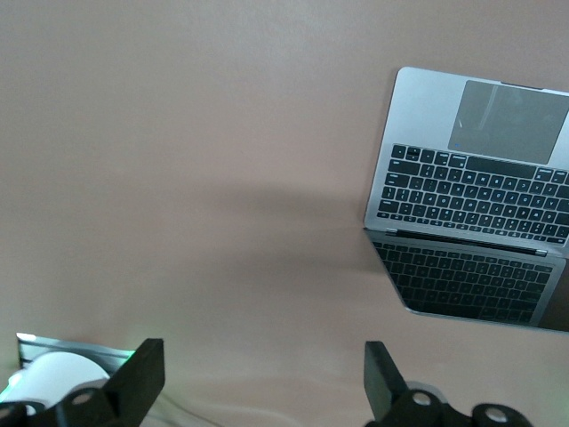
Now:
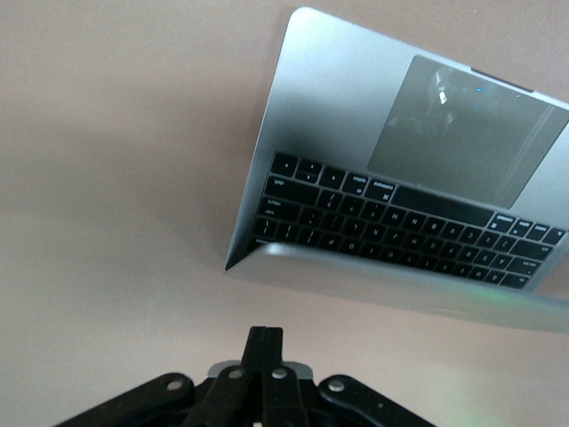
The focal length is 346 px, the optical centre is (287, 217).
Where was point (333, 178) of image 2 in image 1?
[428, 156]
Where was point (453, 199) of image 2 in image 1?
[506, 162]
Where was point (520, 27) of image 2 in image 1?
[525, 57]
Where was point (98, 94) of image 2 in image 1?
[298, 126]
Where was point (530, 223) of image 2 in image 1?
[565, 173]
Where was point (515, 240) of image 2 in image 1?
[557, 186]
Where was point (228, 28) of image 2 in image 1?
[366, 83]
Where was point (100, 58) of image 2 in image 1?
[301, 107]
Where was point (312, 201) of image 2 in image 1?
[416, 172]
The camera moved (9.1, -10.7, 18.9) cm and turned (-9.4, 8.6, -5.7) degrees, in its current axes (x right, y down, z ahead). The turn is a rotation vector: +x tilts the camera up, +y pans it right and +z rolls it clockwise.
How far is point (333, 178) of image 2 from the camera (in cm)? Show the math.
Same point in image 1: (428, 156)
Lens distortion: small
With the camera's turn undone = (428, 156) rotated by (9.4, -8.6, 5.7) degrees = (383, 112)
Shift in y = 112 − 178 = -66 px
Pixels from centre = 112 − 217 = -105 px
Depth = (focal length × move down − pixels from centre × move ahead) / shift = (346 × (-10.7) − (-105) × 18.9) / (-66) = (-3702.2 − (-1984.5)) / (-66) = -1717.7 / (-66) = 26.0 cm
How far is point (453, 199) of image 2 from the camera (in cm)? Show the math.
Same point in image 1: (506, 162)
Lens distortion: small
With the camera's turn undone = (506, 162) rotated by (9.4, -8.6, 5.7) degrees = (452, 128)
Shift in y = 128 − 199 = -71 px
Pixels from centre = 128 − 217 = -89 px
Depth = (focal length × move down − pixels from centre × move ahead) / shift = (346 × (-10.7) − (-89) × 18.9) / (-71) = (-3702.2 − (-1682.1)) / (-71) = -2020.1 / (-71) = 28.5 cm
